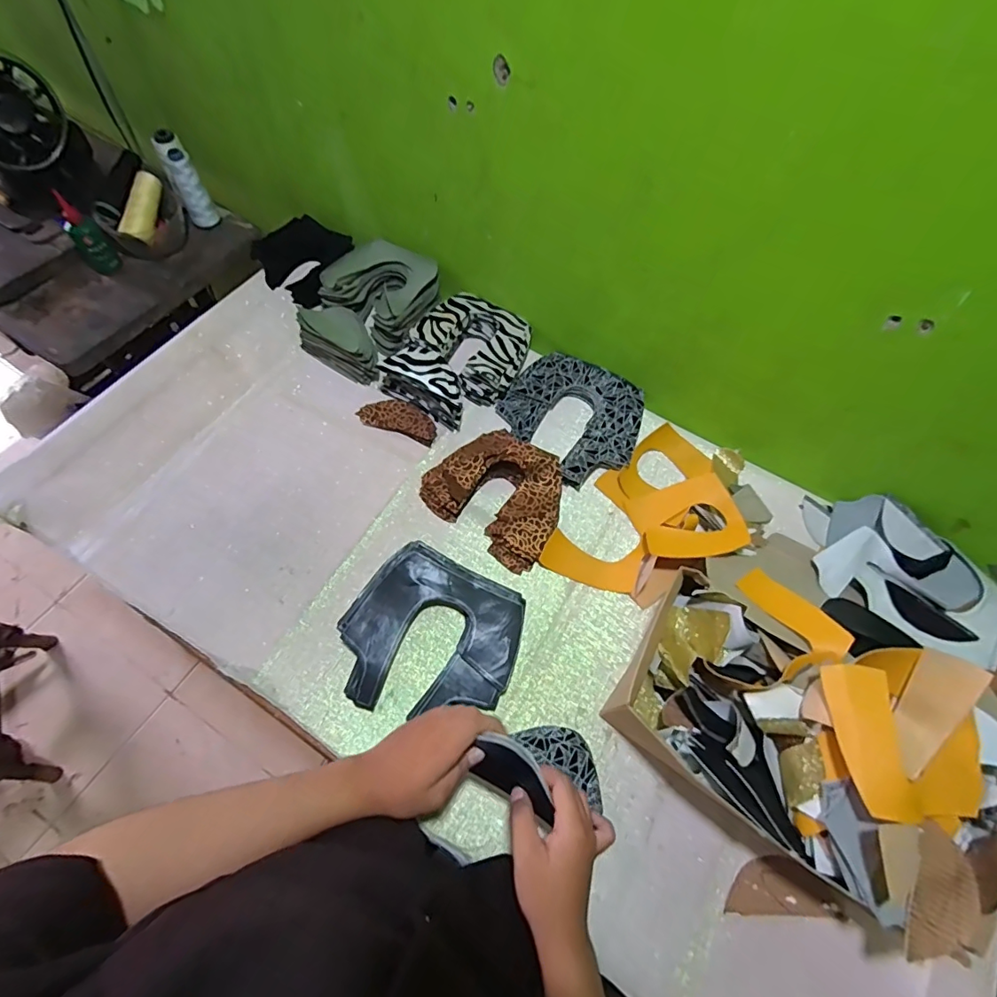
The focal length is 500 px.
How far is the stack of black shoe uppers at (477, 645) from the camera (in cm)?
56.0
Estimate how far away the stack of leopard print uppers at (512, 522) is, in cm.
63.9
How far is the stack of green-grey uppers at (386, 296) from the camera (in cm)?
77.4
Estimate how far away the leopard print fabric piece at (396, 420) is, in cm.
69.2
